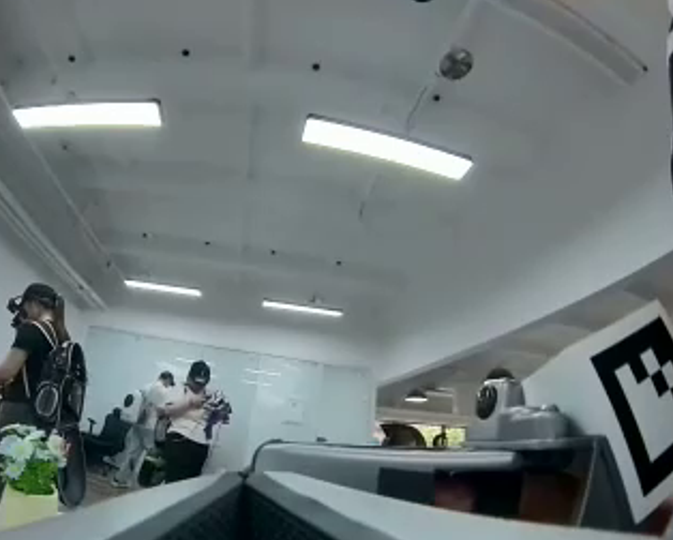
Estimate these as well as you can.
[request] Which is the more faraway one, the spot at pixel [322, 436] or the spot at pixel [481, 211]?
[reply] The spot at pixel [322, 436]
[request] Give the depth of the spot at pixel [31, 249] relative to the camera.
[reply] 3.13 m
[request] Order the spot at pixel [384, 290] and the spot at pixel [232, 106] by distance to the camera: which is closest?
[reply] The spot at pixel [232, 106]
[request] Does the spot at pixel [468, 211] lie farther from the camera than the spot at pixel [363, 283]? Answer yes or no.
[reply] No
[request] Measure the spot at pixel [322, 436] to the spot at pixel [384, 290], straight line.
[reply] 2.70 m
